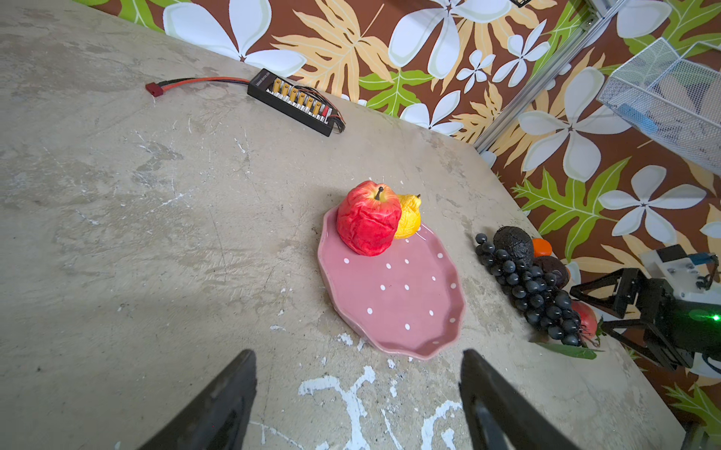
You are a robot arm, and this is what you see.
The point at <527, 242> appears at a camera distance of 16.9 in.
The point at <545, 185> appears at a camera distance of 27.5 in.
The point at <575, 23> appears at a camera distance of 24.3 in.
